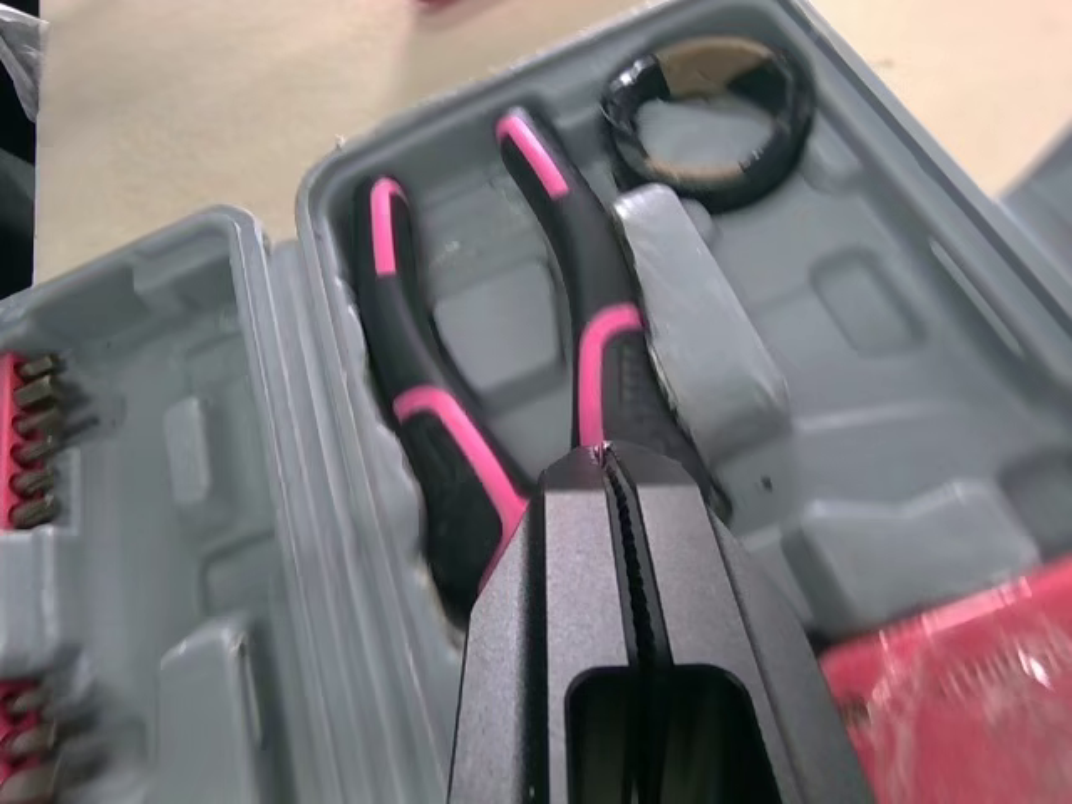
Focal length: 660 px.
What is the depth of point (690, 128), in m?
0.150
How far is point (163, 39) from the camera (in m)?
0.227
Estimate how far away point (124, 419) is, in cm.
15.1
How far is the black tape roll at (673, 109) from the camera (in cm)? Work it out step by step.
Actual span ≈ 4.4 cm
Opposite edges: (604, 92), (802, 143)
Apparent span = √((802 − 604)² + (143 − 92)²) = 204 px
Depth = focal length × actual span ÷ apparent span = 660 × 4.4 ÷ 204 = 14.2 cm
